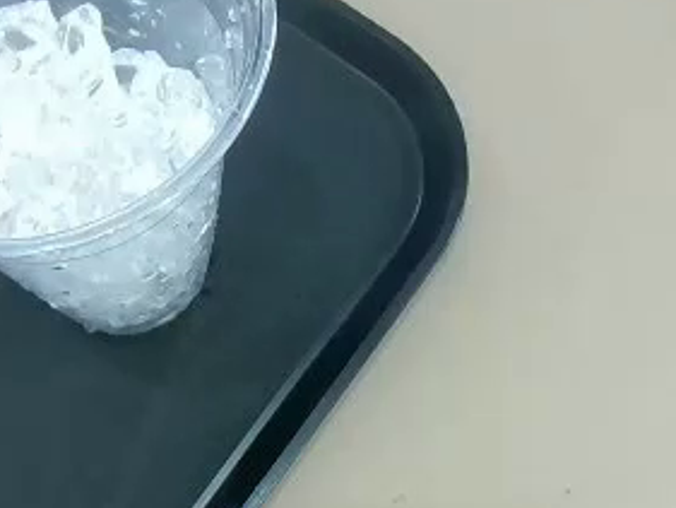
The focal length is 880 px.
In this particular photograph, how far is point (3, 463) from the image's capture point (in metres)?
0.271

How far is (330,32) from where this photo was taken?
0.315 meters

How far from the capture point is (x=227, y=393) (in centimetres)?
28.0

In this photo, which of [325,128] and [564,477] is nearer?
[564,477]

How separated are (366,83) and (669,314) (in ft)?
0.438

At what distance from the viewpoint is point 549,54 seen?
1.036ft

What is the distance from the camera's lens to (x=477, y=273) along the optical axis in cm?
29.2

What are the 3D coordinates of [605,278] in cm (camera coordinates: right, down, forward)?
(9.2, 0.7, 29.2)

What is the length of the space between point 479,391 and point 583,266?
5.7cm

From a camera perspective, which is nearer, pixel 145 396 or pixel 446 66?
pixel 145 396

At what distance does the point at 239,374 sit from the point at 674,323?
5.91 inches

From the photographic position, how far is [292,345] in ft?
0.935

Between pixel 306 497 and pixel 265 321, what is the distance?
59 mm

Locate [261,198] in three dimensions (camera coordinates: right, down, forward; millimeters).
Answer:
(-26, -19, 298)

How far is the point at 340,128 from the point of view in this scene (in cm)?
30.5

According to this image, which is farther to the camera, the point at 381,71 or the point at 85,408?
the point at 381,71

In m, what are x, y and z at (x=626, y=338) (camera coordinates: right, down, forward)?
(0.098, 0.027, 0.287)

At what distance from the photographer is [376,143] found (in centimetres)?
30.4

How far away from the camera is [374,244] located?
11.59 inches

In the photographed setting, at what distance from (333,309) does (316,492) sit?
0.060 metres

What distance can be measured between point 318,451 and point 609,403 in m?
0.098
